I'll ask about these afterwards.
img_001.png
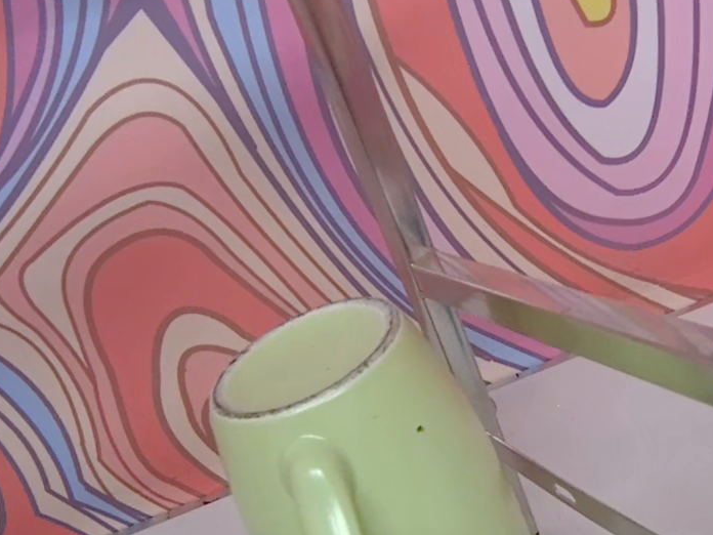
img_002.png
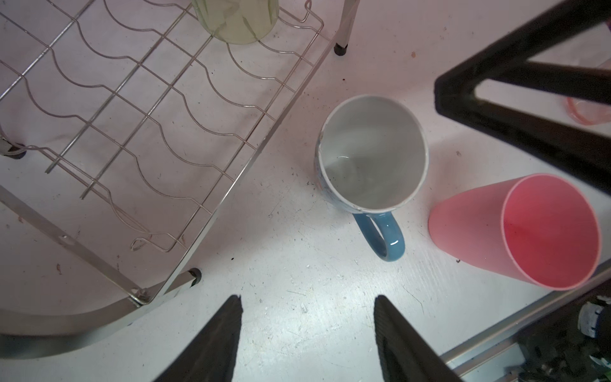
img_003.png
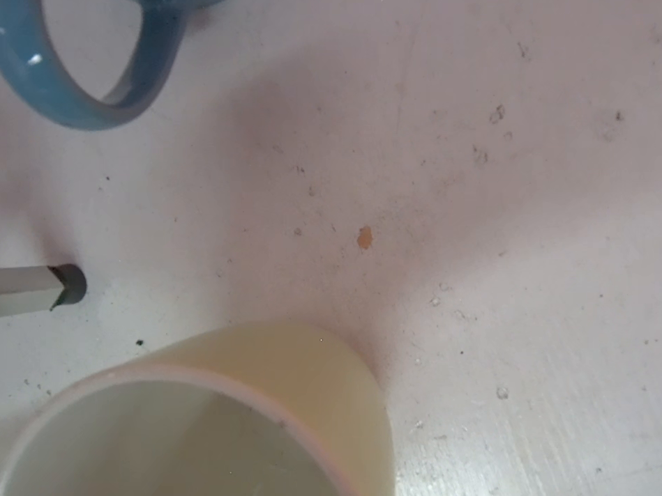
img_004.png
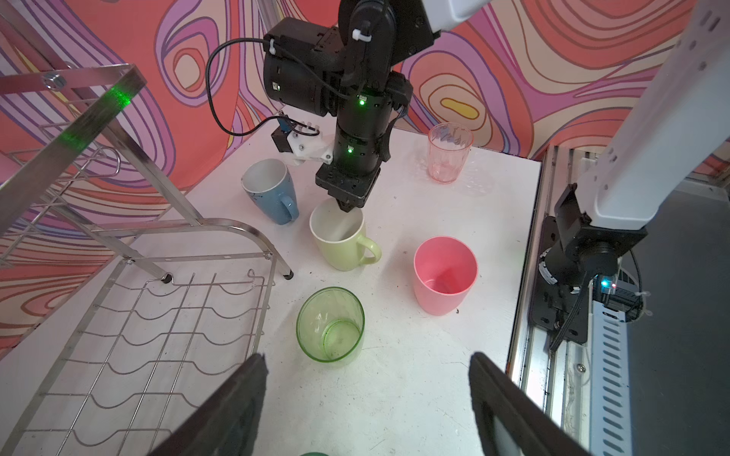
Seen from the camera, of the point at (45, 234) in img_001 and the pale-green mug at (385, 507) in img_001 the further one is the point at (45, 234) in img_001.
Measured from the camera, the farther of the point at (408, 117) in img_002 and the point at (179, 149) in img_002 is the point at (179, 149) in img_002.
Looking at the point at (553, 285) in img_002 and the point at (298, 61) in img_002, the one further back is the point at (298, 61) in img_002.
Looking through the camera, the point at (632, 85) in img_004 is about 444 mm away.
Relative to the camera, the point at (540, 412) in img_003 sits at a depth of 169 mm.
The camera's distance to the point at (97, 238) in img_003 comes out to 202 mm.
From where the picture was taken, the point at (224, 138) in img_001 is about 443 mm away.
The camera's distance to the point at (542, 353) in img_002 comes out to 234 mm.
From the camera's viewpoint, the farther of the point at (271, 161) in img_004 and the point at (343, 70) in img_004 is the point at (271, 161) in img_004.
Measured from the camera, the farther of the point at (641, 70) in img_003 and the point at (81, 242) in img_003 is the point at (81, 242) in img_003.
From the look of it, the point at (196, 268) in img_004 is 478 mm from the camera.
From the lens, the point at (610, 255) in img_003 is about 163 mm away.
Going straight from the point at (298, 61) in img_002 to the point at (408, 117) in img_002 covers 169 mm.
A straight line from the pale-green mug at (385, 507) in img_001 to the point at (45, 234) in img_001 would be 339 mm long.
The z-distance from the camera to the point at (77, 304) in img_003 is 205 mm.
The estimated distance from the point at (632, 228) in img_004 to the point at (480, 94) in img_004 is 406 mm.
